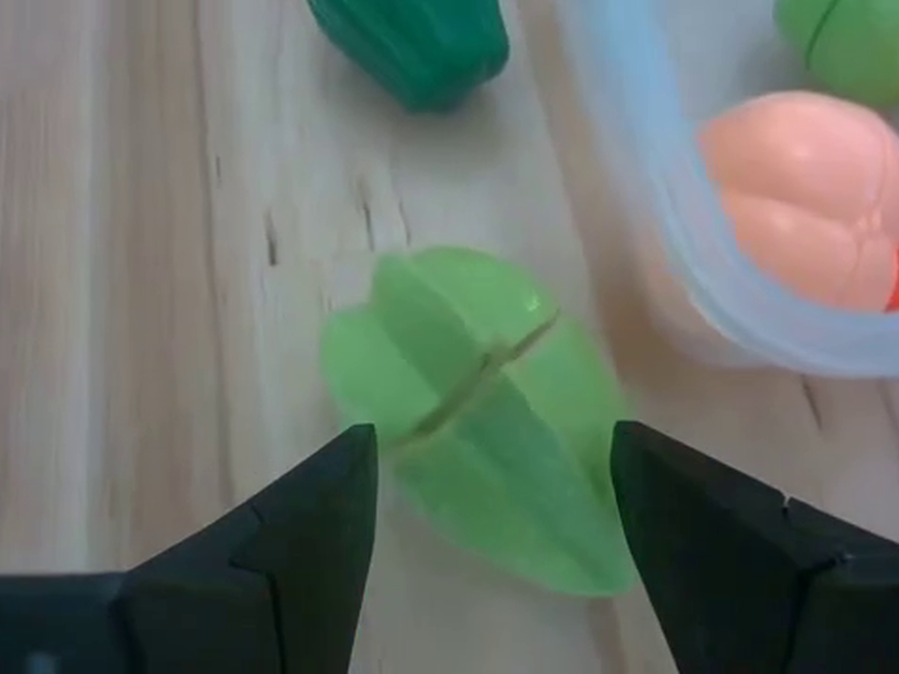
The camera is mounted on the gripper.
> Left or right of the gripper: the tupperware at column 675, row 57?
right
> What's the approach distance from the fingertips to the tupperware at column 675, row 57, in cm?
10.4 centimeters
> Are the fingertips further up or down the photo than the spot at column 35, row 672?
up
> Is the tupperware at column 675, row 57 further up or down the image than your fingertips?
up
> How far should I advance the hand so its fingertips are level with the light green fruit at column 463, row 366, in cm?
0.9 centimeters
